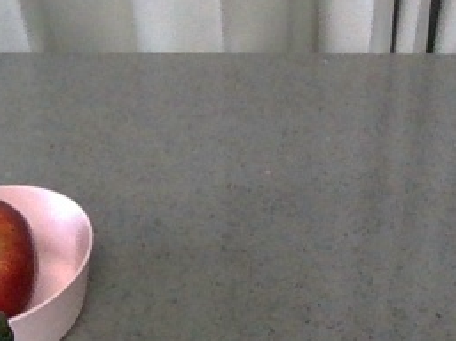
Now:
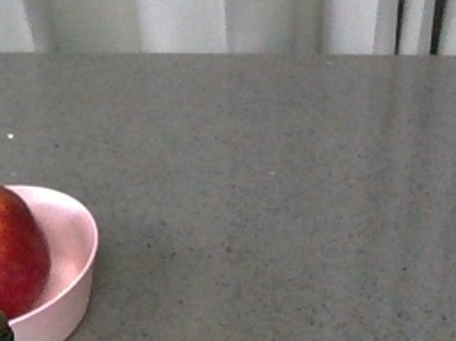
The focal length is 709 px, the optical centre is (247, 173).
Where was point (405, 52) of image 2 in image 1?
[401, 50]
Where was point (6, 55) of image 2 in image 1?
[1, 55]
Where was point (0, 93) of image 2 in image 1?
out of view
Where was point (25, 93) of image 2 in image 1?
[21, 93]
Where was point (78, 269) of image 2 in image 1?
[74, 269]
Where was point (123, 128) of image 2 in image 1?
[118, 128]
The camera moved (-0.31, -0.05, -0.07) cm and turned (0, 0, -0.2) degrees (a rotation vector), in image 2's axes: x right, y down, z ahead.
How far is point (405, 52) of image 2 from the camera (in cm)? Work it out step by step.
Same point in image 1: (401, 50)
Lens distortion: small
Without the rotation = (401, 50) rotated by (0, 0, 0.2) degrees = (401, 51)
Disparity in x = 401 - 405 = -4 px, too small to triangulate
Depth by eye: about 69.1 cm
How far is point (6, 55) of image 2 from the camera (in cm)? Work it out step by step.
Same point in image 1: (1, 55)
Lens distortion: small
Without the rotation = (1, 55) rotated by (0, 0, 0.2) degrees = (1, 54)
Disparity in x = 1 - 6 = -5 px, too small to triangulate
Depth by eye: about 69.7 cm
